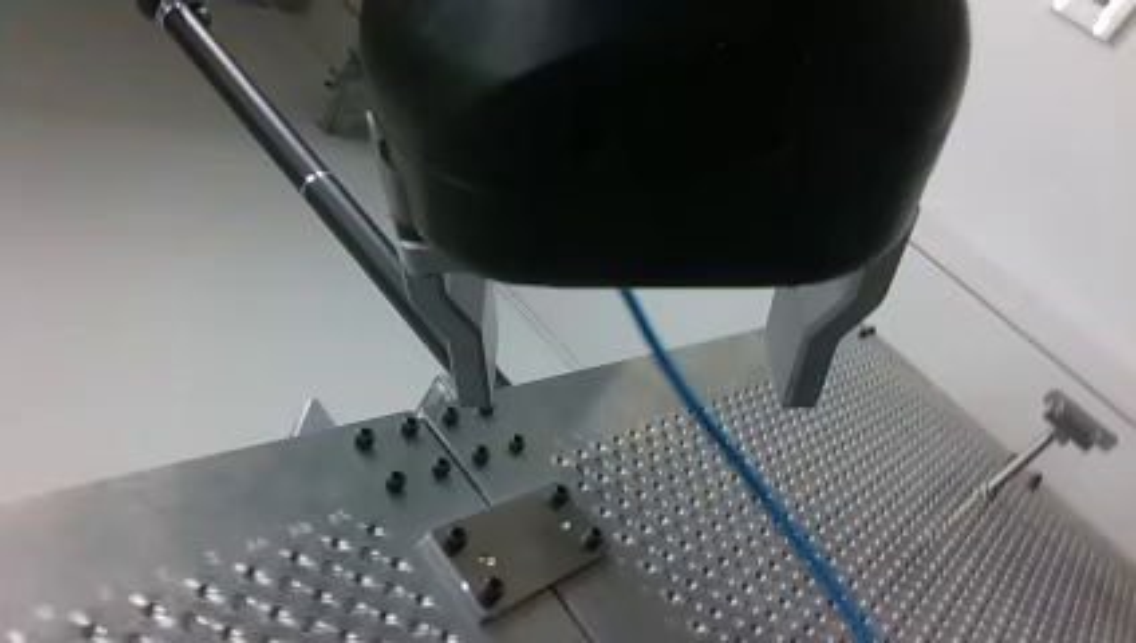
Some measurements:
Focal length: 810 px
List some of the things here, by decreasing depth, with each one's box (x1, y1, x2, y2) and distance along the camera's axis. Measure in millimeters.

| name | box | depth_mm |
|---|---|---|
| metal clamp | [981, 391, 1117, 498] | 714 |
| metal plate | [437, 335, 1136, 640] | 706 |
| black metal pole | [139, 0, 450, 370] | 646 |
| metal plate | [426, 485, 608, 619] | 397 |
| black bolt | [442, 528, 469, 557] | 383 |
| black bolt | [477, 576, 504, 608] | 370 |
| metal plate | [0, 418, 482, 640] | 353 |

